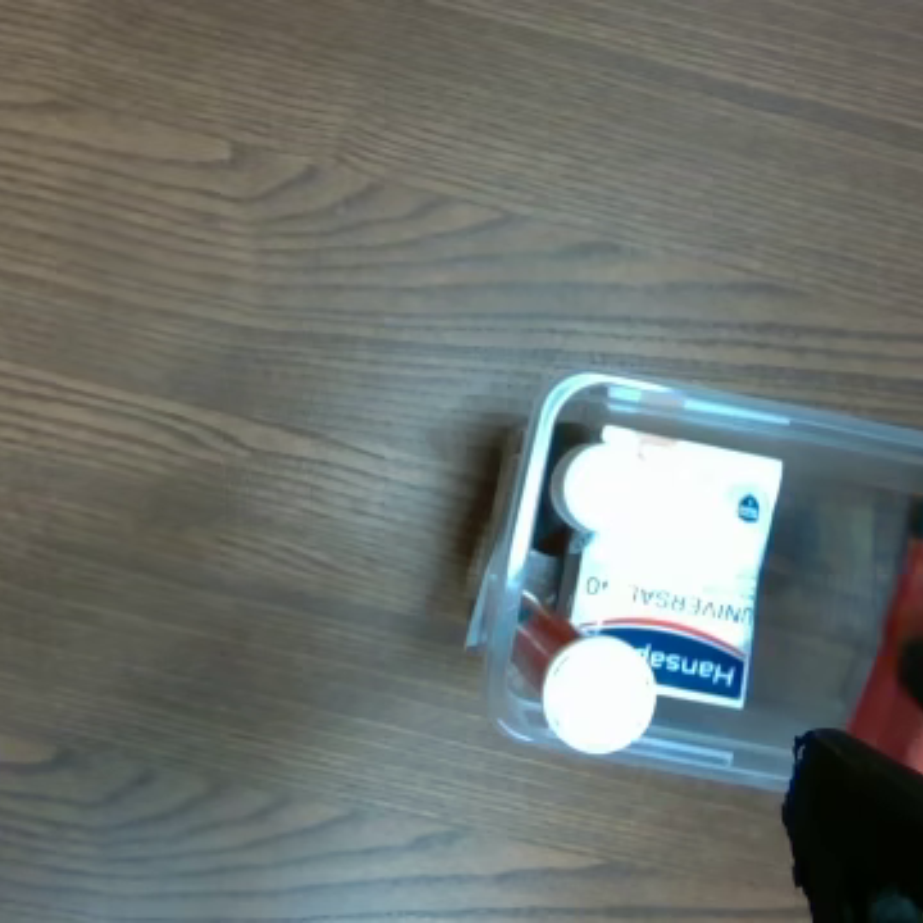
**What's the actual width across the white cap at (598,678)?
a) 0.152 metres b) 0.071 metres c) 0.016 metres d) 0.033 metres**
d) 0.033 metres

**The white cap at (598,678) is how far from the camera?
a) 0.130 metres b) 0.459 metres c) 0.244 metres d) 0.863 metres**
c) 0.244 metres

